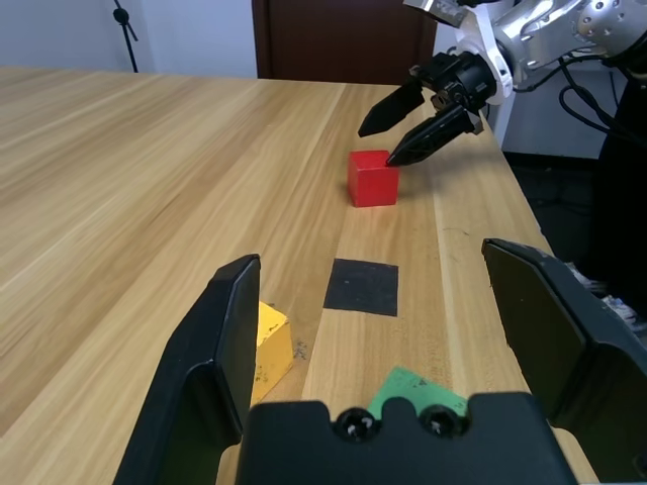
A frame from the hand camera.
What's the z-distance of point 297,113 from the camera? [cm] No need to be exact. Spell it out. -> Sixty-one centimetres.
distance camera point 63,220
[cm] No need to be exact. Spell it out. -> Thirty-five centimetres.
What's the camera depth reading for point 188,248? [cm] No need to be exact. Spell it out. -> Thirty-two centimetres.
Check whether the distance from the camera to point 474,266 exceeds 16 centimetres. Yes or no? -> Yes.
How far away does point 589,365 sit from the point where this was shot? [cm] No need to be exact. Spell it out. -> Seven centimetres.
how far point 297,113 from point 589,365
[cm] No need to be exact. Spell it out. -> Fifty-nine centimetres.
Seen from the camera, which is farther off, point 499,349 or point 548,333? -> Point 499,349.
